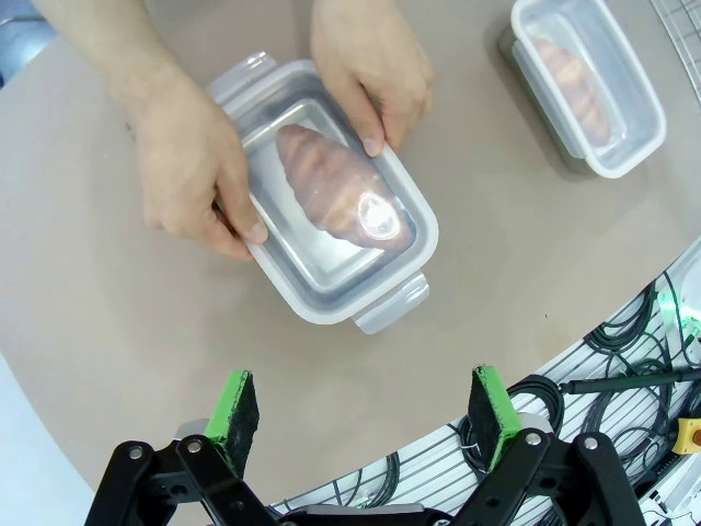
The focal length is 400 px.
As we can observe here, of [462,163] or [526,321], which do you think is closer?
[462,163]

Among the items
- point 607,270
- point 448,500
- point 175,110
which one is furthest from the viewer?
point 448,500

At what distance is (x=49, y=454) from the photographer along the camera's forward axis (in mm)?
375

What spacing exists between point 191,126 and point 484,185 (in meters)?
0.27

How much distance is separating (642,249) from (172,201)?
48.6cm

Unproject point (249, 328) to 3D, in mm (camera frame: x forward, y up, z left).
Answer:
(370, -57, 96)

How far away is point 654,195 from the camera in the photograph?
1.228ft

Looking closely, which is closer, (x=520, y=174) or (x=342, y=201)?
(x=342, y=201)

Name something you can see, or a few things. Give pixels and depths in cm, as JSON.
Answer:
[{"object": "golden croissant", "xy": [334, 192], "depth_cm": 31.1}]

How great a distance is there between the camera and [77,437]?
0.38 metres

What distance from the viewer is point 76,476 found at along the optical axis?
0.39m

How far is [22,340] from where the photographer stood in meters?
0.36

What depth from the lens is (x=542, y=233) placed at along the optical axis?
14.65 inches

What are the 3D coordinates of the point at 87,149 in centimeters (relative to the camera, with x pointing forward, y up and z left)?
(33.5, 12.3, 27.1)

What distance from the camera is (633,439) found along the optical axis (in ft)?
1.84

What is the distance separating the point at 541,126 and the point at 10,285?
2.040 feet

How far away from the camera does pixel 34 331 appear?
35.7 cm

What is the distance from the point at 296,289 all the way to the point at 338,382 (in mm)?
108
